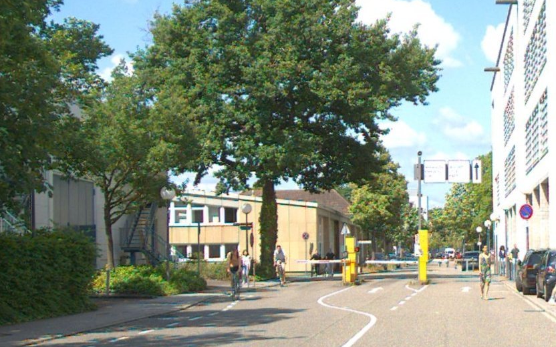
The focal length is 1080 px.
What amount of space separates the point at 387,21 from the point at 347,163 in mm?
8829

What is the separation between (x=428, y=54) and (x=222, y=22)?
41.1 feet

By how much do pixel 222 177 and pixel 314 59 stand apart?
847cm

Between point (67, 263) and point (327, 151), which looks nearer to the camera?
point (67, 263)

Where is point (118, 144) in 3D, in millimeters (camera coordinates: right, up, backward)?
(-5692, 979, -40325)

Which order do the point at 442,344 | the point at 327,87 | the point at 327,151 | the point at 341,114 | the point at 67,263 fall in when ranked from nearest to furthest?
1. the point at 442,344
2. the point at 67,263
3. the point at 327,87
4. the point at 341,114
5. the point at 327,151

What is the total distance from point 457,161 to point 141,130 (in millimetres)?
16017

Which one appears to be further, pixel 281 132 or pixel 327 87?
pixel 281 132

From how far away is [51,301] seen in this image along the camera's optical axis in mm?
27583

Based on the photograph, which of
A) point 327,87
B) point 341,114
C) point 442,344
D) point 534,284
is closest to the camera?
point 442,344

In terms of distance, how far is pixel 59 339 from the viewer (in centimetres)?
2231

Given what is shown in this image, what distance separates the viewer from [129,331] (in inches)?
940

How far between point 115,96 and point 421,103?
25032 mm

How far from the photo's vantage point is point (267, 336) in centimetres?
2077

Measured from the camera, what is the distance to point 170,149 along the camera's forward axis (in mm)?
41329

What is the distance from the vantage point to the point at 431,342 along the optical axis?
18.2m

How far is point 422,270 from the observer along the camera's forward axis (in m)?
49.2

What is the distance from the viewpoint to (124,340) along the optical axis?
21.5m

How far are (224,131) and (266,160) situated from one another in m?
2.57

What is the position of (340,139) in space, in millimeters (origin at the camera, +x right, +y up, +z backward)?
(3600, 1891, -62553)

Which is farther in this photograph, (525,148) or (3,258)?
(525,148)

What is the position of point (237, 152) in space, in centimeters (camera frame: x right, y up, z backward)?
(-205, 103, -5723)

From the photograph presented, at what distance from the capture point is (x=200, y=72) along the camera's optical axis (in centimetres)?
5835
